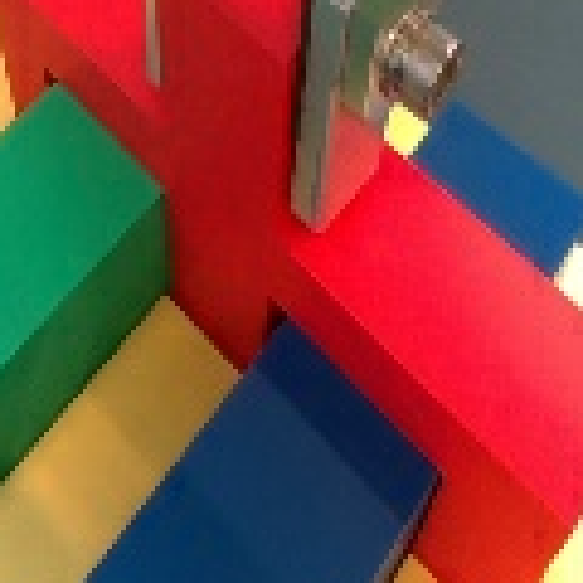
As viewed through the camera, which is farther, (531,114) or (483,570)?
(531,114)

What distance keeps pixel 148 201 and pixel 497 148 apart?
80 mm

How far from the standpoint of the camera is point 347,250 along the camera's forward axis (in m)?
0.143

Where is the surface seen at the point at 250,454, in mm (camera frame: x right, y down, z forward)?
(-8, 22, 139)

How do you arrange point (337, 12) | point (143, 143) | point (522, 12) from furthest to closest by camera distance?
point (522, 12), point (143, 143), point (337, 12)

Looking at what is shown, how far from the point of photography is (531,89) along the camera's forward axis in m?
0.304

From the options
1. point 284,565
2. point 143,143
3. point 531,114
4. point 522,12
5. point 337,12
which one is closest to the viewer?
point 337,12

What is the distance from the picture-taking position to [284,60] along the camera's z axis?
0.118 meters

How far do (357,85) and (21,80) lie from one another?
4.48 inches

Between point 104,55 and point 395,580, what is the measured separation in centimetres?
10.4

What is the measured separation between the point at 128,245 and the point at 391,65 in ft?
0.243

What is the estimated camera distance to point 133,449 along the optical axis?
0.551 ft

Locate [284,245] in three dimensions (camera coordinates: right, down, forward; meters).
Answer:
(-0.002, -0.006, 0.142)

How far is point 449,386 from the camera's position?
0.438 feet

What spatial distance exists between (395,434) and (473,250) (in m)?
0.030

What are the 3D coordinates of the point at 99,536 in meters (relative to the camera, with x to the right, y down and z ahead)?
(-0.041, 0.039, 0.159)

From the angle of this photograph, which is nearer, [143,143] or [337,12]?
[337,12]

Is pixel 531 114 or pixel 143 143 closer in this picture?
pixel 143 143

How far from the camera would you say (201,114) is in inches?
5.56

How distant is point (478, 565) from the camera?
0.488ft

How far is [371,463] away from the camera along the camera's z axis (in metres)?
0.141

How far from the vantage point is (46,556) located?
0.512ft

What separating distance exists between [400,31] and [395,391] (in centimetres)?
5.0
